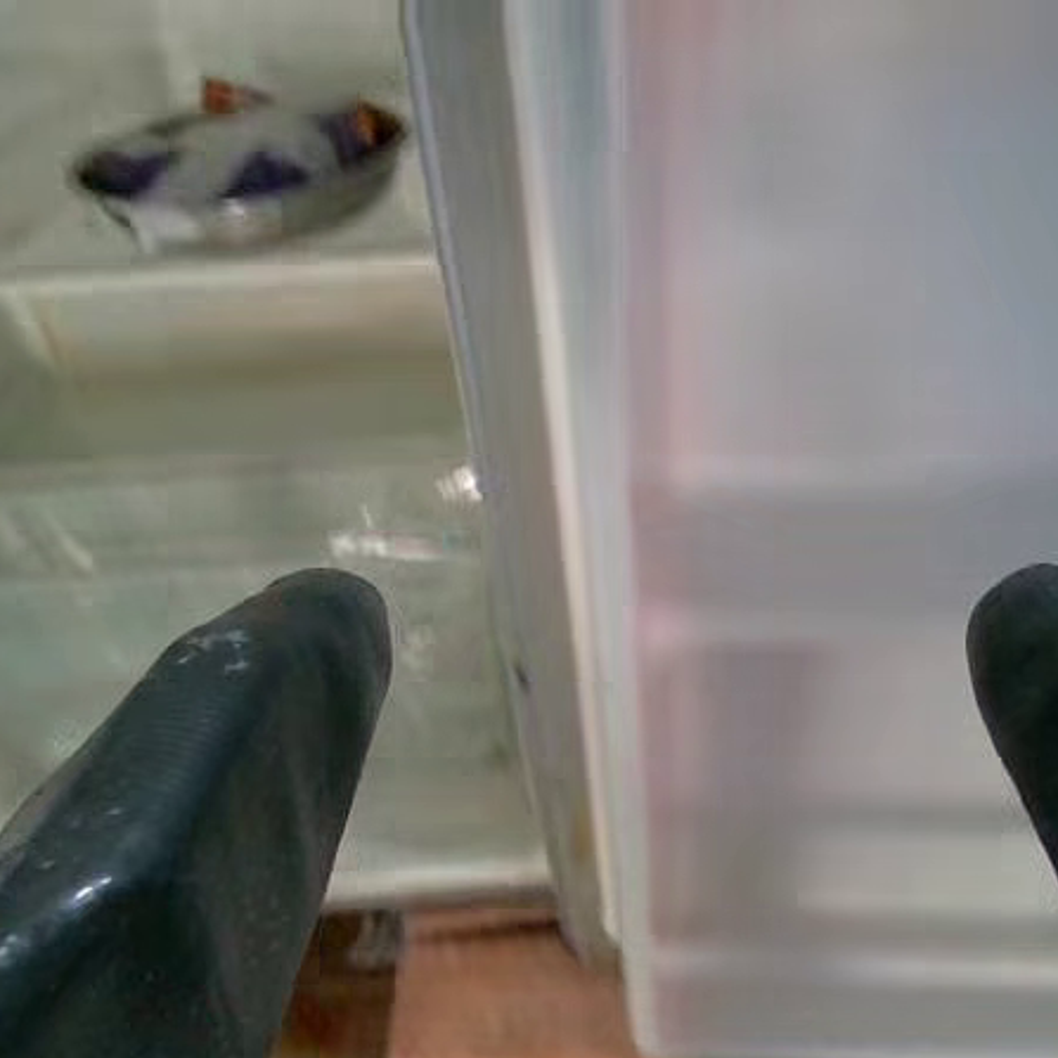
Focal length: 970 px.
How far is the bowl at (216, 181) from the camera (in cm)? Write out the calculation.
Real span ≈ 14.9 cm
Opposite edges: (114, 218), (398, 118)
Span in pixels = √((398 - 114)² + (218 - 118)²) = 301 px
Distance = focal length × real span / span in pixels = 970 × 14.9 / 301 = 48.0 cm
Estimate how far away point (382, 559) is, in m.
0.601
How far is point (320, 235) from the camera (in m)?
0.445
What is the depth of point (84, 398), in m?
0.768
